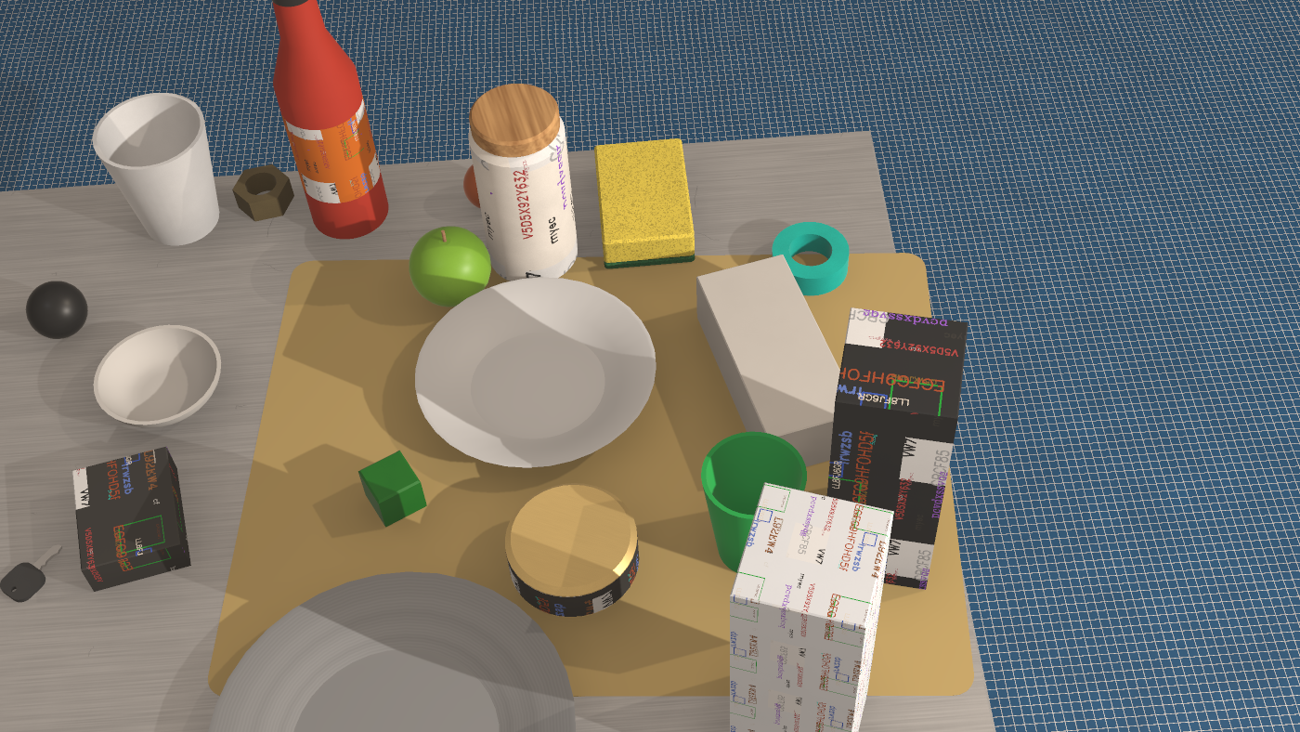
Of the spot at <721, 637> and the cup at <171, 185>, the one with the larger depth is the cup at <171, 185>.
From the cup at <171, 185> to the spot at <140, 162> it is 7 cm.
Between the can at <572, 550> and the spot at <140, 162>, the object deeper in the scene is the spot at <140, 162>.
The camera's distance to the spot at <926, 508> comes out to 96 cm.
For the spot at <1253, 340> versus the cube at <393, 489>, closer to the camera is the cube at <393, 489>.
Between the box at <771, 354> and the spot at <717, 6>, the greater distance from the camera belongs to the spot at <717, 6>.
